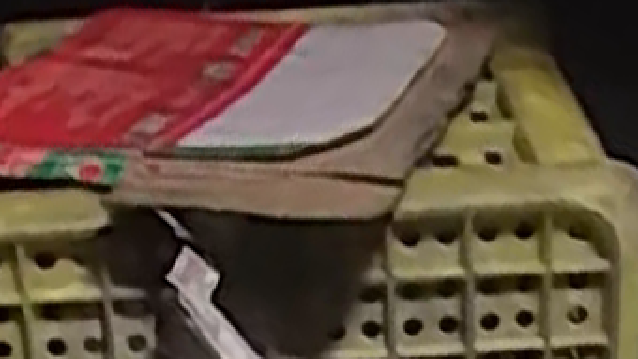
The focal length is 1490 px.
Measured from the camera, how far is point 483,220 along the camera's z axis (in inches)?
27.19

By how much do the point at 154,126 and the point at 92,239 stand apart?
0.07 meters

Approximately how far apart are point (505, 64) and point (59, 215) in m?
0.27

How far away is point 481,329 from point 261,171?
0.14 m

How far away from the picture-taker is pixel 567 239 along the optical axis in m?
0.69

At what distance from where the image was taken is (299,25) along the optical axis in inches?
33.03

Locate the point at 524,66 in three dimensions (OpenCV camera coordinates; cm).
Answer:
(11.0, -6.0, 79.9)

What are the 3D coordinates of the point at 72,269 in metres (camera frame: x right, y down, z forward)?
(-0.112, 0.041, 0.679)

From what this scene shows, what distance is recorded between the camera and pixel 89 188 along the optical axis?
0.67 m

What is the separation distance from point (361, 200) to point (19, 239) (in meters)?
0.16

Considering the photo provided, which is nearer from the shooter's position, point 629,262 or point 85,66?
point 629,262

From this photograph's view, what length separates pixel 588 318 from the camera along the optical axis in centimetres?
70.8

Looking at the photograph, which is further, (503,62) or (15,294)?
(503,62)

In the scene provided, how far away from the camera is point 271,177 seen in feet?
2.15

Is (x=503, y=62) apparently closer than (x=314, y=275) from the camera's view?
No

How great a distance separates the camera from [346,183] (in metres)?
0.64

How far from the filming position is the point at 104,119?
744 millimetres

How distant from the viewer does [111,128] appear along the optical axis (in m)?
0.73

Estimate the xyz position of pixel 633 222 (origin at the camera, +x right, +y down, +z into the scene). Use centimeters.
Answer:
(14.7, 2.0, 69.5)

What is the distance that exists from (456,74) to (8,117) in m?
0.23

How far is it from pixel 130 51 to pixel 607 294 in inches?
12.00
